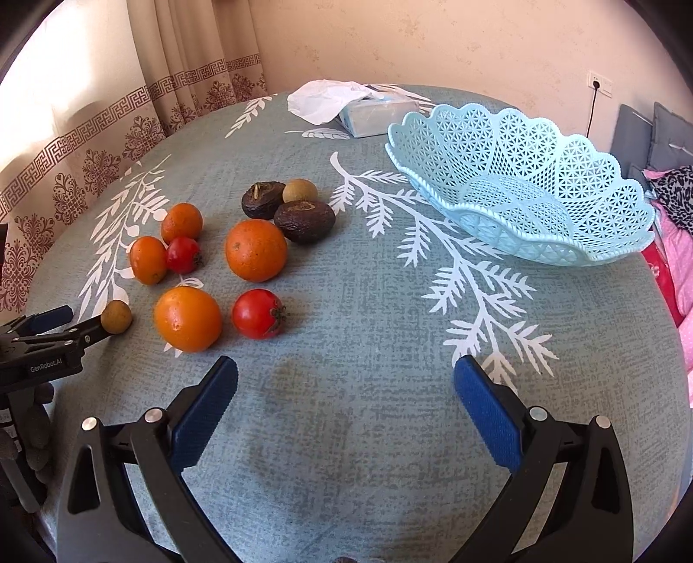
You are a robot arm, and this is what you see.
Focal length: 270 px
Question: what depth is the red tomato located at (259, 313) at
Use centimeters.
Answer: In this image, the depth of the red tomato located at (259, 313) is roughly 12.7 centimeters.

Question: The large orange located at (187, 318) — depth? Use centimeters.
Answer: Measured from the camera, the large orange located at (187, 318) is 11.9 centimeters away.

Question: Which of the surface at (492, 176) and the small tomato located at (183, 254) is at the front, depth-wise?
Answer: Of the surface at (492, 176) and the small tomato located at (183, 254), nearest the camera position is the small tomato located at (183, 254).

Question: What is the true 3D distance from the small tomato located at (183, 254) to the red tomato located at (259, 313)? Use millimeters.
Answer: The vector from the small tomato located at (183, 254) to the red tomato located at (259, 313) has a length of 93 millimeters.

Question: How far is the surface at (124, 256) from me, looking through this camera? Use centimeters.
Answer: The surface at (124, 256) is at a depth of 21.1 centimeters.

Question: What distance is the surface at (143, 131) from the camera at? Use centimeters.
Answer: The surface at (143, 131) appears at a camera distance of 43.4 centimeters.

